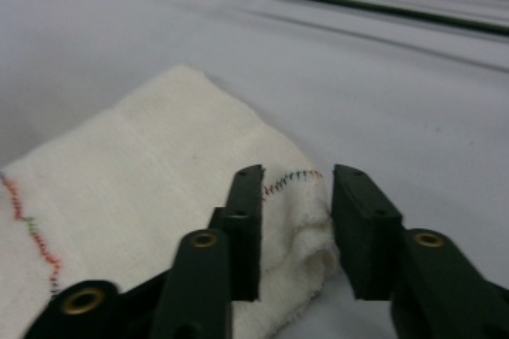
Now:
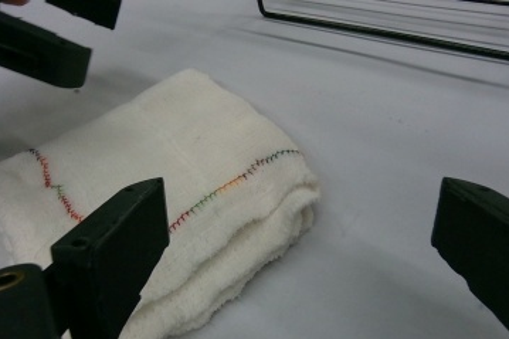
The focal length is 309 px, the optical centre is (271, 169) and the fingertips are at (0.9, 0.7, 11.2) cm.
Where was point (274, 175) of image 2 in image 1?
[285, 207]
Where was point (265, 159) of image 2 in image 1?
[275, 185]
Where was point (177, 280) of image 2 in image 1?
out of view
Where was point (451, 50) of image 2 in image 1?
[498, 35]
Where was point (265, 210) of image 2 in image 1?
[279, 256]
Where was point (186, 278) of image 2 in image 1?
out of view
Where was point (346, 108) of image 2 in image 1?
[371, 112]
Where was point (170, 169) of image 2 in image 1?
[162, 200]
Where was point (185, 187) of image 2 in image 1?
[180, 226]
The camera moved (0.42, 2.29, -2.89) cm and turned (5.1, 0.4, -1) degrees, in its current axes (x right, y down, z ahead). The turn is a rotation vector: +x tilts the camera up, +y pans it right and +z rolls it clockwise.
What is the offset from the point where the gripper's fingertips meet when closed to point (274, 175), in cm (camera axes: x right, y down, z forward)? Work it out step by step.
Match in image 1: (285, 207)
Lens distortion: small
With the camera's turn undone = (285, 207) rotated by (-5.1, -0.4, 1) degrees = (282, 236)
Disparity in y = 236 - 175 = 61 px
Pixels from centre = 236 - 169 = 67 px
Depth = (focal length · move down - pixels from centre · move ahead) / disparity = (309 · 2.29 - 67 · (-2.89)) / 61 = (707.61 - (-193.63)) / 61 = 901.24 / 61 = 14.8 cm
Right of the camera = (x - centre x) · depth / focal length = (274 - 271) · 14.8 / 309 = 0.1 cm
Down from the camera = (y - centre y) · depth / focal length = (175 - 169) · 14.8 / 309 = 0.3 cm
Offset = (right, down, depth) - fingertips = (0.1, 0.3, 14.8) - (0.9, 0.7, 11.2) = (-0.8, -0.4, 3.6) cm
Between the fingers? no
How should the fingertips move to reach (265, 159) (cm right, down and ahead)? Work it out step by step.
Match in image 1: (275, 185)
Lens distortion: small
With the camera's turn undone = (275, 185) rotated by (-5.1, -0.4, 1) degrees = (272, 213)
Disparity in y = 213 - 159 = 54 px
Pixels from centre = 213 - 169 = 44 px
Depth = (focal length · move down - pixels from centre · move ahead) / disparity = (309 · 2.29 - 44 · (-2.89)) / 54 = (707.61 - (-127.16)) / 54 = 834.77 / 54 = 15.5 cm
Right of the camera = (x - centre x) · depth / focal length = (265 - 271) · 15.5 / 309 = -0.3 cm
Down from the camera = (y - centre y) · depth / focal length = (159 - 169) · 15.5 / 309 = -0.5 cm
Offset = (right, down, depth) - fingertips = (-0.3, -0.5, 15.5) - (0.9, 0.7, 11.2) = (-1.2, -1.2, 4.3) cm
Between the fingers? no
